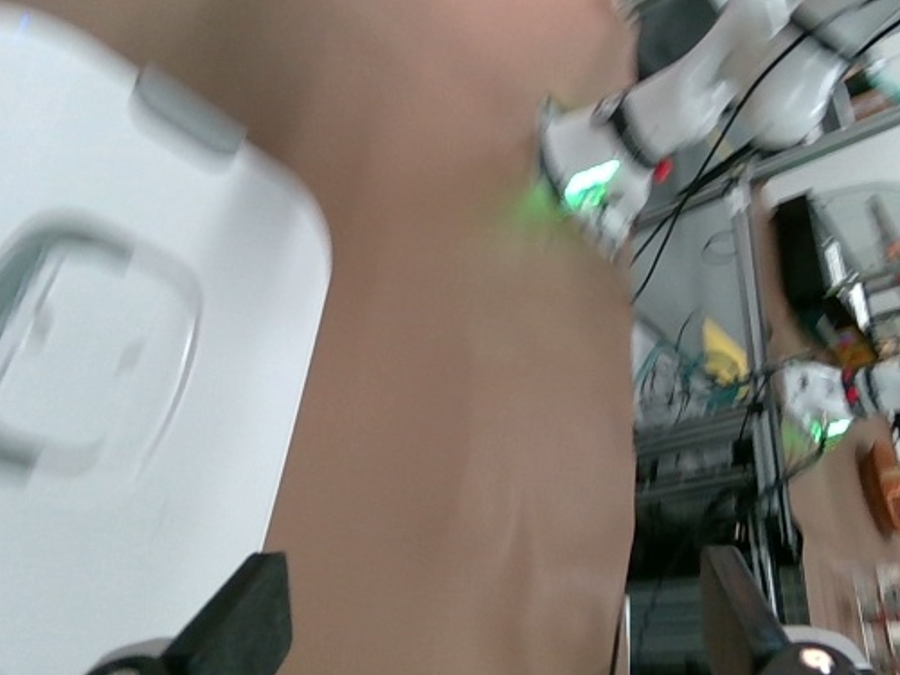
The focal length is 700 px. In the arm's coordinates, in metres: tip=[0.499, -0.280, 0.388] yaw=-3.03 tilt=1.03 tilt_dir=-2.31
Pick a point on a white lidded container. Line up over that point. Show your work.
White lidded container: pixel (71, 452)
Where the gripper would land: (78, 626)
Offset right in the picture: about -0.024 m
Offset up in the picture: about 0.071 m
Picture right, in the arm's axes = (cos(yaw), sin(yaw)) = (cos(-3.03), sin(-3.03)) = (-0.994, -0.111)
Picture up, in the arm's axes = (-sin(yaw), cos(yaw)) = (0.111, -0.994)
Move = offset right * picture right + offset up * picture up = -0.024 * (-0.994, -0.111) + 0.071 * (0.111, -0.994) = (0.032, -0.068) m
Goal = tip + move = (0.499, -0.280) + (0.032, -0.068) = (0.531, -0.348) m
Distance to move = sqrt(0.032^2 + (-0.068)^2) = 0.075 m
Already lined up (within 0.02 m)? 0.075 >= 0.02, so no
